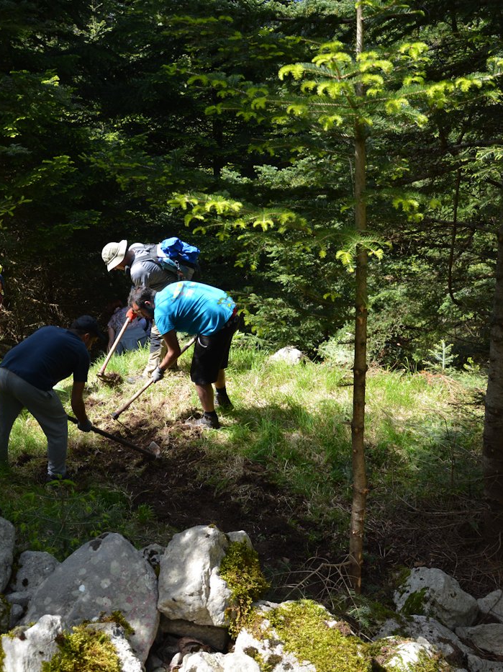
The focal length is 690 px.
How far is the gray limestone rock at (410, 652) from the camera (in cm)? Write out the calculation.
Edge pixels: (376, 657), (440, 657)
Actual size ≈ 35.7 cm
Size in the image = 440 - 376 = 64 px
Depth = focal length × actual size / size in the image = 690 × 35.7 / 64 = 384.9 cm
